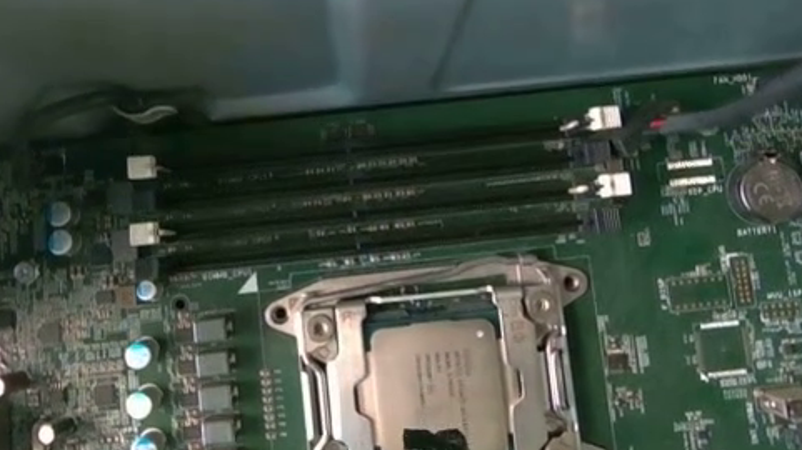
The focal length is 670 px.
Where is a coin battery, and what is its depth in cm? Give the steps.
Pixel: (764, 194)
Edges: (729, 198), (800, 180)
Apparent size = √((800 − 729)² + (198 − 180)²) = 73 px
Real size ≈ 2.2 cm
Depth = focal length × real size ÷ apparent size = 670 × 2.2 ÷ 73 = 20.2 cm
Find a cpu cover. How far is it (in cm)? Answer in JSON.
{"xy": [325, 375], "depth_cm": 20.7}
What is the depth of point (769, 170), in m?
0.210
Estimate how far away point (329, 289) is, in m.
0.213
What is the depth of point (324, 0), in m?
0.131
